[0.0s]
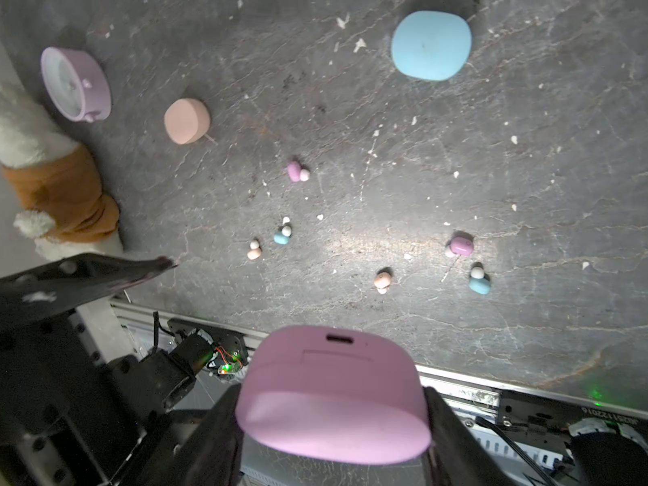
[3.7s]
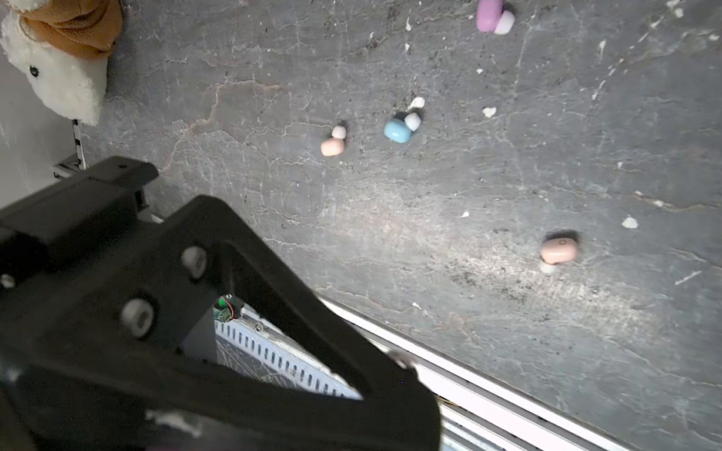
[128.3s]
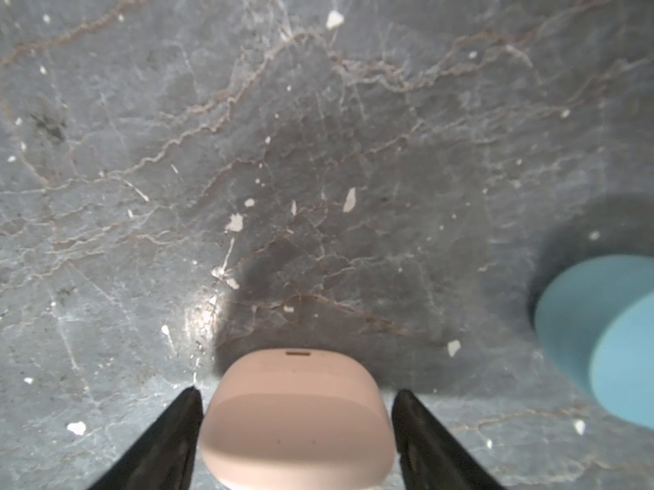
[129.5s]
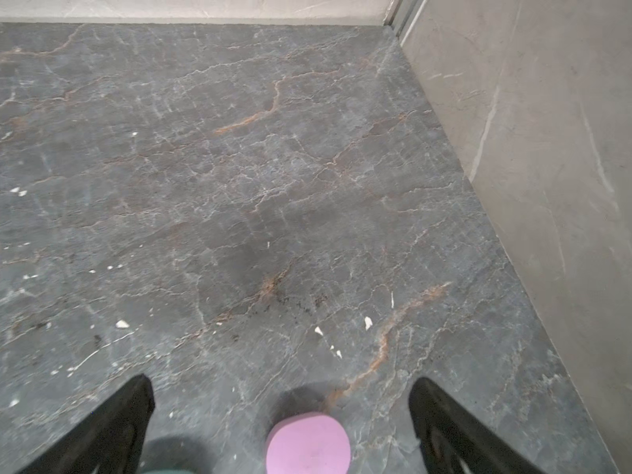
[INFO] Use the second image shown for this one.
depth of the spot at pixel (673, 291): 312 mm
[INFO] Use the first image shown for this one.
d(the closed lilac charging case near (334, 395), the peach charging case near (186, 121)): 357 mm
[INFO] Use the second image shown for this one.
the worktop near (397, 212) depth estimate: 369 mm
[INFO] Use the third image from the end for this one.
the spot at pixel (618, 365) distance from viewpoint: 336 mm
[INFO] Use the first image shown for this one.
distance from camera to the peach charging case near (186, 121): 334 mm
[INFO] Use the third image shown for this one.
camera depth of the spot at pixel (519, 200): 90 mm
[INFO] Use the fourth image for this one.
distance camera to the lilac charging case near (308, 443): 181 mm
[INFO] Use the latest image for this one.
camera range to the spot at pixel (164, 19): 328 mm
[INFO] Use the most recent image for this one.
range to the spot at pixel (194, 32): 322 mm
